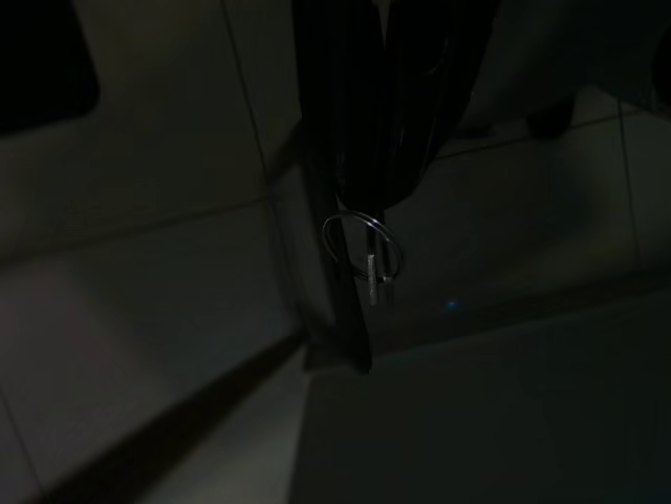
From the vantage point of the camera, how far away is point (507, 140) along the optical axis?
74.5 centimetres

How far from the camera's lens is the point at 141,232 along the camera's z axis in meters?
0.824

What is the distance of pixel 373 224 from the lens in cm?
11.2

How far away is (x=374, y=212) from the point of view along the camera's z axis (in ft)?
0.343

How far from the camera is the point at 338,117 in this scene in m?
0.075

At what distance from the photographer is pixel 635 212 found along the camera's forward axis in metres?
0.761
